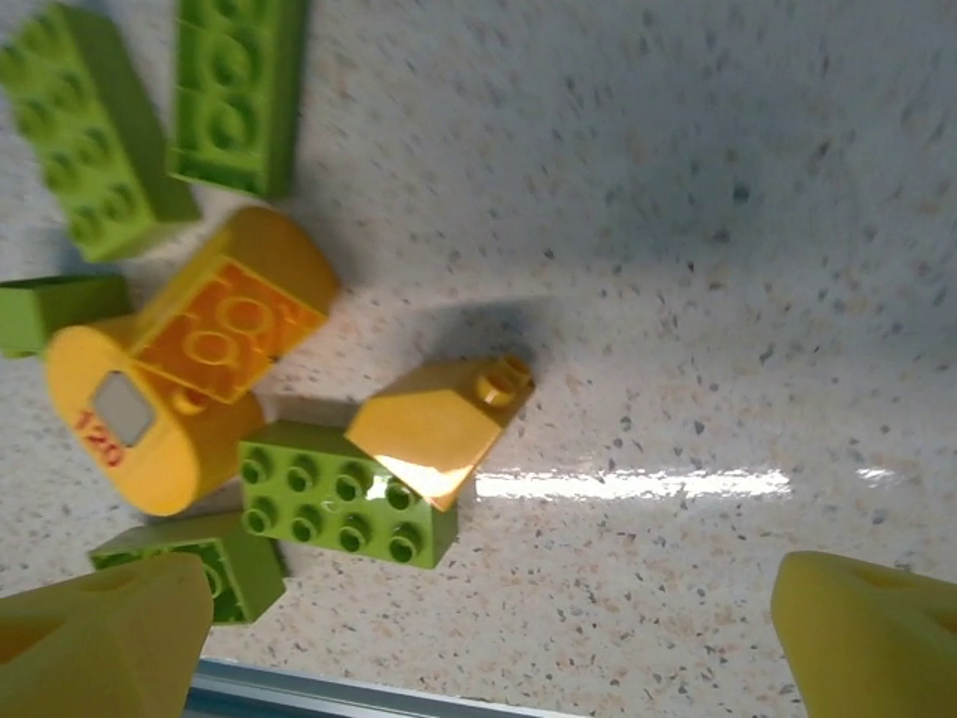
- would 0.1 meters of forward travel leave the gripper short of the legos near 347,516
(yes/no)
= No.
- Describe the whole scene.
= Several green and yellow-orange plastic toy blocks lie in a loose group on the left and middle of a pale, speckled surface, while the right side is mostly empty. Two yellow gripper fingers come into view at the bottom corners. A bright streak of reflected light crosses the shiny surface.
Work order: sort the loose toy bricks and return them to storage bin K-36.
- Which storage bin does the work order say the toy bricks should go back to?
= Bin K-36
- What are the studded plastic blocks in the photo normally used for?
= Building things in play
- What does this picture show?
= It shows green and yellow-orange toy building blocks scattered on a pale speckled surface, seen from a camera mounted near a gripper.
- Does the end effector need a leftward or rightward shift to align with the legos near 347,516?
= left
